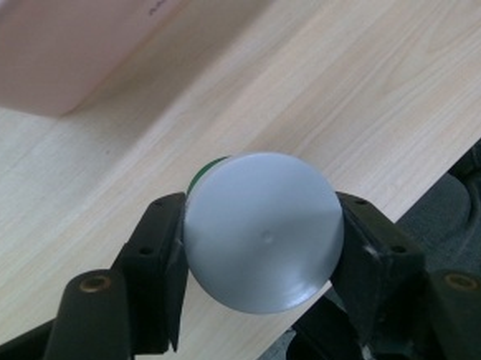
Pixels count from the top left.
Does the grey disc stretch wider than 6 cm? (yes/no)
no

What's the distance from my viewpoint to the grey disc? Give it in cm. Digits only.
8.1

